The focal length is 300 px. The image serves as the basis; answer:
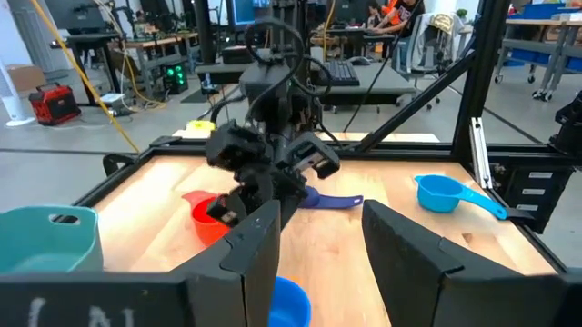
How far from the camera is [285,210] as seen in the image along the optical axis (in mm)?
323

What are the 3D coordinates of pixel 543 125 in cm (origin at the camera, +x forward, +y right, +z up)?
(286.5, 245.8, 39.8)

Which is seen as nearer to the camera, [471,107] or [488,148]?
[471,107]

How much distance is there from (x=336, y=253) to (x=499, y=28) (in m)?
0.505

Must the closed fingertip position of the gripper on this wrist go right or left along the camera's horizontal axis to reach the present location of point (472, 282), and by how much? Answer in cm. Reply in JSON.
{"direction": "right", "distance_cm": 2.1}

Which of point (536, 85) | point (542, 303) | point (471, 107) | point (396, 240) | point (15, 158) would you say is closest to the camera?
point (542, 303)

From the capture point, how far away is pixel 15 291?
3.6cm

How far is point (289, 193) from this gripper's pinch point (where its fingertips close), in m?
0.219

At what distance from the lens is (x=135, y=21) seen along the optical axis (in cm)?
458.0

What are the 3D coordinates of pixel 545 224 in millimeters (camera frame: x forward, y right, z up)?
(672, 581, -135)

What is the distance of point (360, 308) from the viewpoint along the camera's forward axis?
335 mm

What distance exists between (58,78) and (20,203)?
368.9 cm

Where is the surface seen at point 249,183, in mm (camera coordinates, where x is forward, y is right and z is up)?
(345, -51, -21)

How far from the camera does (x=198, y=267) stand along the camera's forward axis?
61 mm

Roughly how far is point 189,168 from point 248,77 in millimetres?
369

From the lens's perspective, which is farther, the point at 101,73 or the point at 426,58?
the point at 101,73

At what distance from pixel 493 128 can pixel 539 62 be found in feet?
6.156

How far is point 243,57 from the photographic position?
1.078 m

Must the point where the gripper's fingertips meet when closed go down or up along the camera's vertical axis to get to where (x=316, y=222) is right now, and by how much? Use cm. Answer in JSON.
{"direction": "down", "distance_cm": 7.3}

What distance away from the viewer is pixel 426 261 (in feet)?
0.208

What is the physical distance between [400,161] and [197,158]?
18.68 inches

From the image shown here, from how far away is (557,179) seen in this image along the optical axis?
24.75 inches

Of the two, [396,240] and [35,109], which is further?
[35,109]

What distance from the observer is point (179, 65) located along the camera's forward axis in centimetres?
490.9

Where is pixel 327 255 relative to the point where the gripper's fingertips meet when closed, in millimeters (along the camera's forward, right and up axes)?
(303, 38, -106)

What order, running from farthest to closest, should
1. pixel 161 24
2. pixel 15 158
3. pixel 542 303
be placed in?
pixel 161 24 → pixel 15 158 → pixel 542 303

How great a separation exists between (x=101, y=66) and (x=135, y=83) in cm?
59.7
